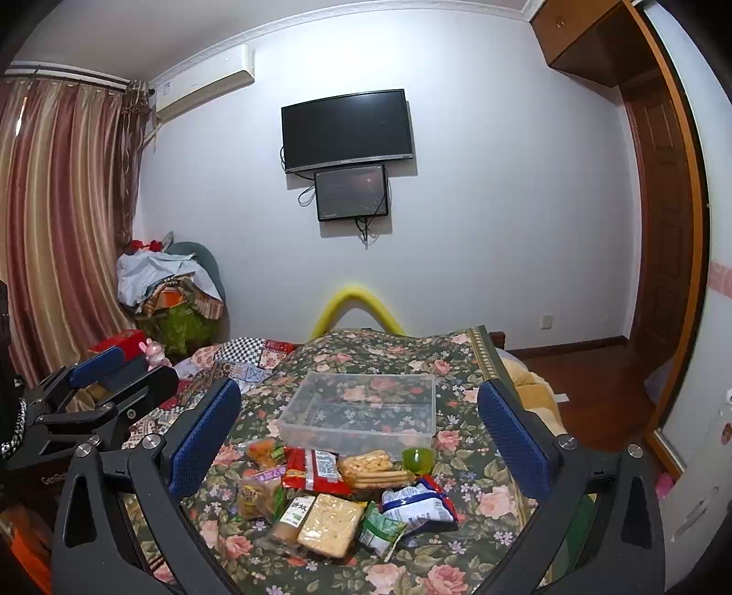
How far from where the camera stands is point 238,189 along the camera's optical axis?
1.597 m

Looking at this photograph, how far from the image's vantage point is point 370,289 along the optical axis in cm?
167.1

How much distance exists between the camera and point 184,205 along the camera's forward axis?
1.672 metres

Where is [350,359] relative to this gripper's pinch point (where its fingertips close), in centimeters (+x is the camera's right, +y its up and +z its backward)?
(-2.1, -10.8, -60.0)

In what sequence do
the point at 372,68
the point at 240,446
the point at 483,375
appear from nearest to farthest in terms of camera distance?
the point at 240,446
the point at 483,375
the point at 372,68

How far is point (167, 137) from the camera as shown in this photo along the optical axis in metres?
1.540

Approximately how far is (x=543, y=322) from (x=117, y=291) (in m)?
2.802

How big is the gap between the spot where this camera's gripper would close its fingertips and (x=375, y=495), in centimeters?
31.2

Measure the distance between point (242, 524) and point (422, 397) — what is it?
400 mm

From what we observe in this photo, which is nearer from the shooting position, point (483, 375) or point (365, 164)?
point (483, 375)

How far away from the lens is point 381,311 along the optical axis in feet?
5.515

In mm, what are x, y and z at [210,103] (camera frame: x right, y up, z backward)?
(-1054, 1432, -1435)

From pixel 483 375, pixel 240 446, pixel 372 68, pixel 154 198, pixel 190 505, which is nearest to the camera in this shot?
pixel 190 505

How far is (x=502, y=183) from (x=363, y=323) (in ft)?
3.923

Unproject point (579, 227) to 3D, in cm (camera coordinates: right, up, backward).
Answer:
(143.3, 49.1, -136.0)

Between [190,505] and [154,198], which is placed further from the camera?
[154,198]

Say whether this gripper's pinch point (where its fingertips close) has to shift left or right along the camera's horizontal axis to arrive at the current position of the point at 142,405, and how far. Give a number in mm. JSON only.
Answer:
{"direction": "left", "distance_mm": 106}

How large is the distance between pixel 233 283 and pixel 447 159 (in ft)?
5.078

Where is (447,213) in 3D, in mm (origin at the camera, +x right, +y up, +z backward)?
(503, 506, -1483)

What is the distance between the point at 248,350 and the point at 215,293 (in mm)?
714

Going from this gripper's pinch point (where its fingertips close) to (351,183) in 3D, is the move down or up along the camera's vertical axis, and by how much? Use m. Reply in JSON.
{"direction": "up", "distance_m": 0.684}

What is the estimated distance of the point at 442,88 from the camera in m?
1.250

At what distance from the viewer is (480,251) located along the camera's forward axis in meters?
1.516

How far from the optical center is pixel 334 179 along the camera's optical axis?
1439 millimetres

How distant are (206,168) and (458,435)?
2.029 meters

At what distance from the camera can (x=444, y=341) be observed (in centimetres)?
80.2
